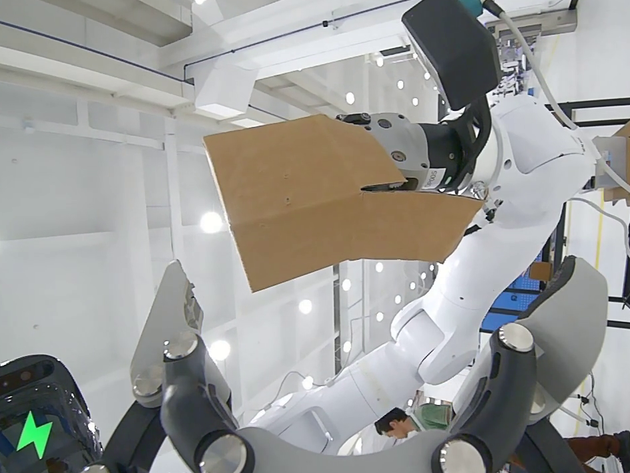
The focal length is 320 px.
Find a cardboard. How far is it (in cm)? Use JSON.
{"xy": [291, 182], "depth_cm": 18.6}
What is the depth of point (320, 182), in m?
0.188
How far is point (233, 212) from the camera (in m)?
0.173
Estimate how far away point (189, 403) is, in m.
0.072
